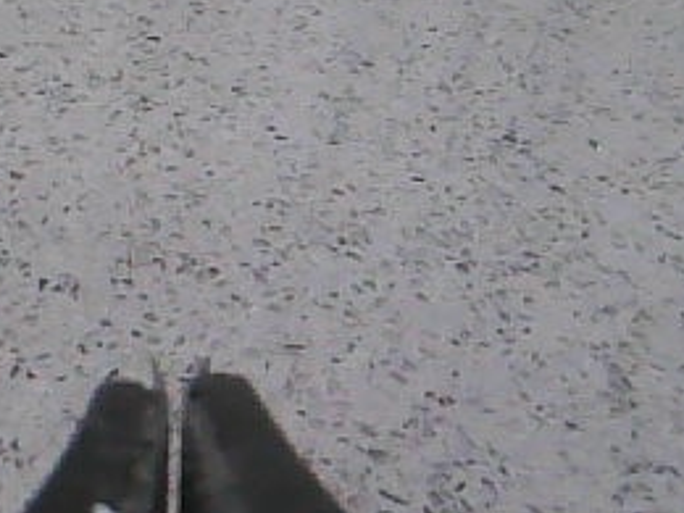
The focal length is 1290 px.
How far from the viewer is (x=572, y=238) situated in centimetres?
23.8

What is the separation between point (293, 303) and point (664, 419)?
2.28 inches

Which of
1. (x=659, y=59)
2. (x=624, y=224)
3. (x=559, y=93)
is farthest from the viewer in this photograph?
(x=659, y=59)

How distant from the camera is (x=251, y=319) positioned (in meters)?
0.201

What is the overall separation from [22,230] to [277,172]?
0.166 feet

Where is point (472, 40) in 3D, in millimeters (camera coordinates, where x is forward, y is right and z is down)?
(291, 29, -48)

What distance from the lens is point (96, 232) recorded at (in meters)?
0.209

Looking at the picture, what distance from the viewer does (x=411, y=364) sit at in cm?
20.2

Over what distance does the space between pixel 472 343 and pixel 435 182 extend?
44 mm

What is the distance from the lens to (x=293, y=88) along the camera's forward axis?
0.849 ft

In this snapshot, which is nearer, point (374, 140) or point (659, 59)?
point (374, 140)

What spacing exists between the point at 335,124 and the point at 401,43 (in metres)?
0.041

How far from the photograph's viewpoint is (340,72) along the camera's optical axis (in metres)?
0.269

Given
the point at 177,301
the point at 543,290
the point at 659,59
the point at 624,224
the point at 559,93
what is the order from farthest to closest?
the point at 659,59
the point at 559,93
the point at 624,224
the point at 543,290
the point at 177,301

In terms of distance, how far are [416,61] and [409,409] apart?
106 millimetres

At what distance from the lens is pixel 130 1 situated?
0.274 m

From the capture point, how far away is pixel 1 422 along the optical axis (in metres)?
0.173

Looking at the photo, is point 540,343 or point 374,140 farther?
point 374,140

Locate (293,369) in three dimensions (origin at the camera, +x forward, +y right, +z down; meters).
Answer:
(0.195, -0.007, 0.017)

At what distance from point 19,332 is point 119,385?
3.00 inches

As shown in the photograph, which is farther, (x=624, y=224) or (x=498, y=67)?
(x=498, y=67)

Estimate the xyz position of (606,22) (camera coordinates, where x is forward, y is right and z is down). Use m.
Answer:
(0.313, 0.062, -0.056)

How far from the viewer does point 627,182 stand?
0.258m
